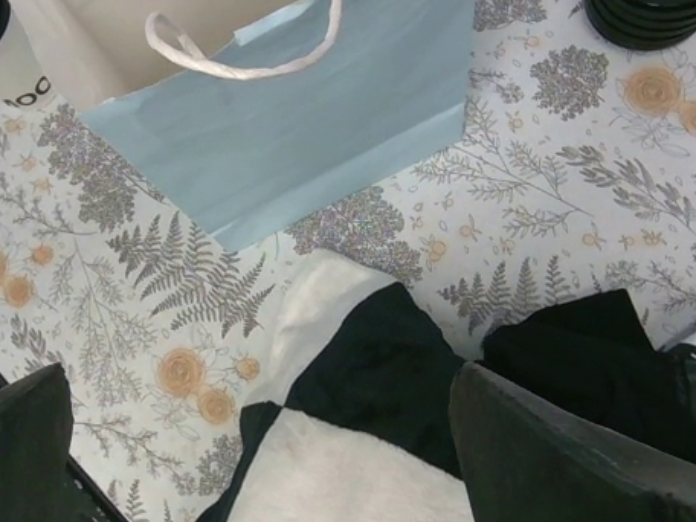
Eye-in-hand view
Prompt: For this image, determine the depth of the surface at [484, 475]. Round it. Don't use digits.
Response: Thirteen centimetres

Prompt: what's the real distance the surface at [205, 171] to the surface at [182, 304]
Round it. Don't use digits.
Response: Eighteen centimetres

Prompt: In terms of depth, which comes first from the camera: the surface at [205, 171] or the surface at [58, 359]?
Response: The surface at [205, 171]

